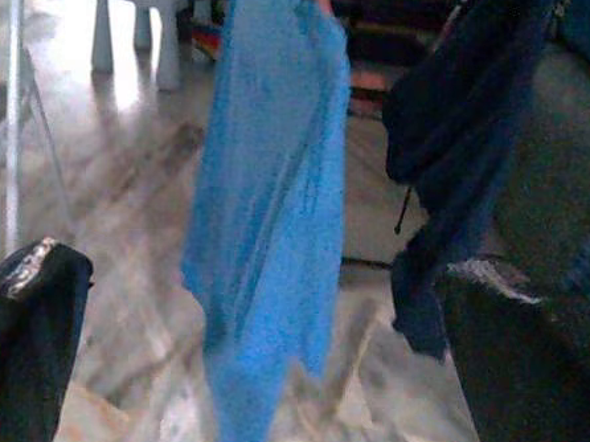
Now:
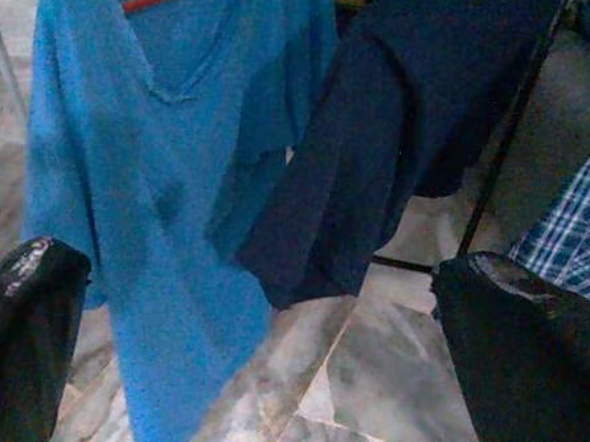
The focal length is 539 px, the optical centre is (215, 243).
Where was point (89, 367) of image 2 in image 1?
[134, 390]
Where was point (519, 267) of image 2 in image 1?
on the gripper
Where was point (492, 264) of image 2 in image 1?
on the gripper
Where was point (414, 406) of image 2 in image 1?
[444, 403]
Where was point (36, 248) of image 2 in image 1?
on the gripper
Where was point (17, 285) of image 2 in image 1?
on the gripper
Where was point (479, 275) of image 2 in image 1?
on the gripper
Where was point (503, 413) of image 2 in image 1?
on the gripper
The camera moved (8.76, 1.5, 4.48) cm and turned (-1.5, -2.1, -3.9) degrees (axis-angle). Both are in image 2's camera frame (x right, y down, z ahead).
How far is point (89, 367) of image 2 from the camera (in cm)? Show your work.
Match in image 1: (134, 390)
Lens distortion: small
Corrected for the turn = (134, 390) rotated by (1.5, 2.1, 3.9) degrees = (145, 369)
Parallax in x = 145 - 89 = 56 px
Pixels from centre = 145 - 215 = -70 px
Depth = (focal length * move right - pixels from centre * move ahead) / parallax = (539 * 8.76 - (-70) * 4.48) / 56 = (4721.64 - (-313.6)) / 56 = 5035.24 / 56 = 89.9 cm
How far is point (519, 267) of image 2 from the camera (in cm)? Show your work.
Match in image 1: it moves with the camera, so can't triangulate
Depth by eye ~ 8.7 cm
